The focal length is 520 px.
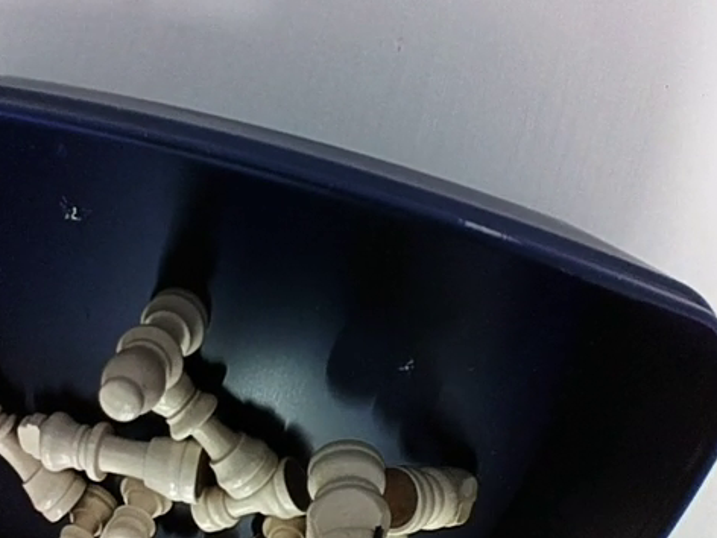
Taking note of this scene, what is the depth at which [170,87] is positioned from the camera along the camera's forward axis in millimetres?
110

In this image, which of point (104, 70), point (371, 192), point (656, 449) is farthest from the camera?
point (104, 70)

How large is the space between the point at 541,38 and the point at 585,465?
0.334ft

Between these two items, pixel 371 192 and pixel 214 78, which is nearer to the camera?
pixel 371 192

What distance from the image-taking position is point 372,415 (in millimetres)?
132

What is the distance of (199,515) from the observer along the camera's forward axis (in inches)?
4.89

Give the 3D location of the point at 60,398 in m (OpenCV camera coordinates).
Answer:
(-0.085, 0.036, 0.128)

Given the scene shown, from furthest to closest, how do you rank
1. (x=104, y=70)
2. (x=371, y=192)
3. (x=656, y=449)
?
(x=104, y=70), (x=656, y=449), (x=371, y=192)

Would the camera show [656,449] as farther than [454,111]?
No

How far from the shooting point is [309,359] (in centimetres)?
12.7

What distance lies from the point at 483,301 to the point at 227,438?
0.235ft

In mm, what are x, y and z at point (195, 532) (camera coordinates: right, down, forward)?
(-50, 81, 141)

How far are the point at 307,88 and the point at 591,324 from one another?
9.1 centimetres

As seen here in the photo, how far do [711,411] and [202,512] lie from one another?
122 mm

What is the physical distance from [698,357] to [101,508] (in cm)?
15.7

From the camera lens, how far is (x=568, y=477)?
0.382ft

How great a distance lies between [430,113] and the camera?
0.377 ft

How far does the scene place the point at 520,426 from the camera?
13.4cm

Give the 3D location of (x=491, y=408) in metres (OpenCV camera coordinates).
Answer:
(0.036, 0.037, 0.133)

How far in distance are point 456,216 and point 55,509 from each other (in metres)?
0.137

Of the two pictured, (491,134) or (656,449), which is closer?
(656,449)

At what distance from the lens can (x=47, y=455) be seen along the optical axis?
11.6 centimetres

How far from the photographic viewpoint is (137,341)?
0.097m
